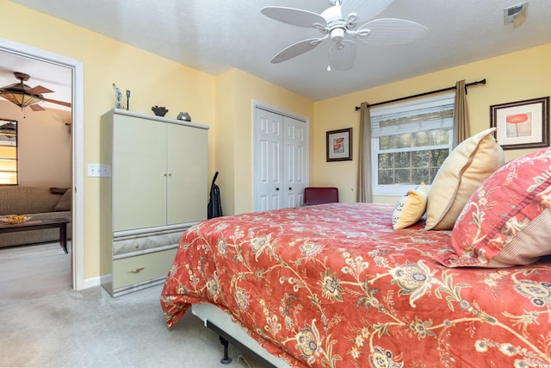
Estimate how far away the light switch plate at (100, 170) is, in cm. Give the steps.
Edge pixels: (87, 170), (111, 170)
Actual span ≈ 24.0 cm
Apparent span = 111 - 87 = 24 px
Focal length ≈ 250 px
Distance from the camera = focal length · actual span / apparent span = 250 · 24.0 / 24 = 250.0 cm
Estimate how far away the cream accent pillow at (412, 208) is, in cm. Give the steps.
Edge pixels: (391, 222), (428, 190)
Actual span ≈ 25.0 cm
Apparent span = √((428 - 391)² + (222 - 190)²) = 49 px
Distance from the camera = focal length · actual span / apparent span = 250 · 25.0 / 49 = 127.6 cm
